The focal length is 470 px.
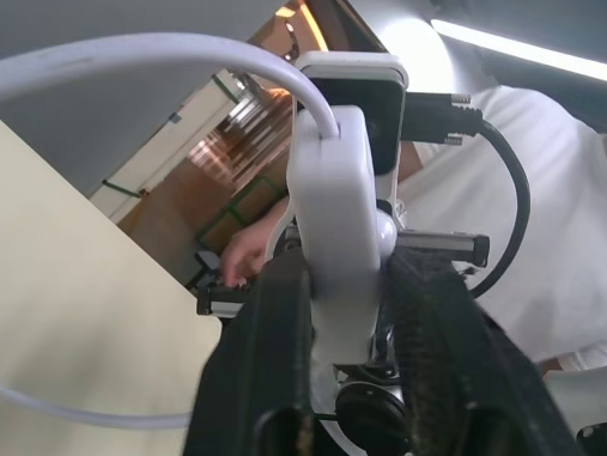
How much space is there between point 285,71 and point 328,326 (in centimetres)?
5.4

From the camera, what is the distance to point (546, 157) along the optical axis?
74.0 centimetres

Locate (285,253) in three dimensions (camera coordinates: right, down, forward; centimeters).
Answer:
(-0.3, 0.5, 9.2)

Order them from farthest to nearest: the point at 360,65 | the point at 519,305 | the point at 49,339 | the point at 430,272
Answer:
the point at 519,305 > the point at 49,339 > the point at 360,65 > the point at 430,272

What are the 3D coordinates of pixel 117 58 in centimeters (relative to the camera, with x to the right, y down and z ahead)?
(-2.5, -2.3, 6.2)

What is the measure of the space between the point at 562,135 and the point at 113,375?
2.432 ft

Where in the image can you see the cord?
(105, 58)

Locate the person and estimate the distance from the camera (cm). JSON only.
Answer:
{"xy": [598, 229], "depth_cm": 69.9}

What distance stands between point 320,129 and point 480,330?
44mm

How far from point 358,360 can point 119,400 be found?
30.5 cm

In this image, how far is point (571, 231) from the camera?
69.8 cm

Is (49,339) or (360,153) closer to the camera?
(360,153)

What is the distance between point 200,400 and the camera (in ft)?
0.21

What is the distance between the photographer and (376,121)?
0.17m

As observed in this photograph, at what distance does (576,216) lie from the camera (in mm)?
705

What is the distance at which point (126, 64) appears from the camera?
0.206 ft

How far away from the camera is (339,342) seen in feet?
0.35

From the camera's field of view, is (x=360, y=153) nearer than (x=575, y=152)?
Yes

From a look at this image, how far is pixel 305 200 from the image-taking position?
8.4 cm
